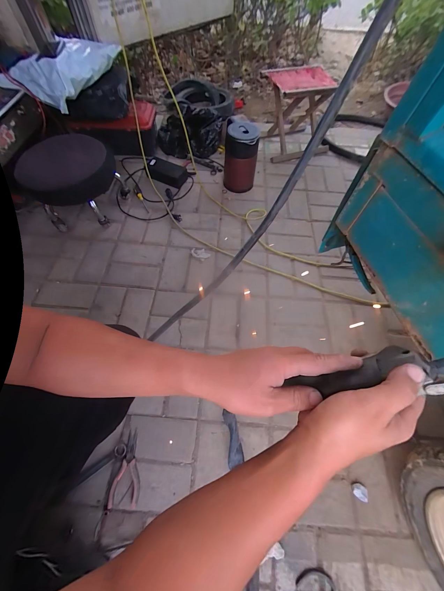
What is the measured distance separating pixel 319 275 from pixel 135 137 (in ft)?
3.317

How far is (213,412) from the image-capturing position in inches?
25.62

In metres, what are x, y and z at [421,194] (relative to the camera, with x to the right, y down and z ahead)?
(0.276, -0.140, 0.322)

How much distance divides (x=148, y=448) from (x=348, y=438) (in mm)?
579

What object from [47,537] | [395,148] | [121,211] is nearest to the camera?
[395,148]

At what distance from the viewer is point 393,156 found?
340mm

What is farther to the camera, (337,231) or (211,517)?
(337,231)

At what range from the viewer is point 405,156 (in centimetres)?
32.2

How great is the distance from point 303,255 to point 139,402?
0.766 metres

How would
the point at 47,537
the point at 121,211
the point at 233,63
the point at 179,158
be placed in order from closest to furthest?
1. the point at 47,537
2. the point at 121,211
3. the point at 179,158
4. the point at 233,63

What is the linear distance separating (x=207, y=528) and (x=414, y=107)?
0.524 meters

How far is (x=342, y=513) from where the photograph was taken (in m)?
0.554

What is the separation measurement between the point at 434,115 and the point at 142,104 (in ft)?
4.062

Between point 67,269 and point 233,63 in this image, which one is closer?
point 67,269

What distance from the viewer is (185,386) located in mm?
234

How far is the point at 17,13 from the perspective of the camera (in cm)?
79.7

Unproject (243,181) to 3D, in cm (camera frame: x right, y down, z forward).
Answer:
(9.4, -51.1, 103.6)

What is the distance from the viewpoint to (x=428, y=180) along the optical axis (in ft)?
1.004

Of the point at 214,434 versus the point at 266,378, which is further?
the point at 214,434

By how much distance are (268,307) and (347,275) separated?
0.337 m

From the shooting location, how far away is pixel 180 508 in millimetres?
240

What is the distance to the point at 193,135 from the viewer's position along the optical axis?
1.199 m

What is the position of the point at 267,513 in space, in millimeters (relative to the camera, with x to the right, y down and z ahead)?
(38, 184, 196)
